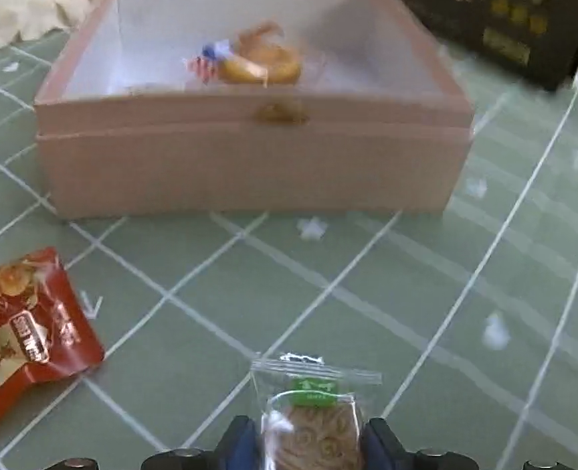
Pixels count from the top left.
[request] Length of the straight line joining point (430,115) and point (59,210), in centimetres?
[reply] 17.8
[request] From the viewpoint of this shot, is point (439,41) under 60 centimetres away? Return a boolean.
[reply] true
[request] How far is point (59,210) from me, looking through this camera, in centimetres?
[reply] 22.6
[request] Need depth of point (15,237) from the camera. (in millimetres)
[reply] 224
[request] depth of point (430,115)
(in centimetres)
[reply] 21.3
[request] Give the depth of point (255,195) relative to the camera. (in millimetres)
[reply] 236
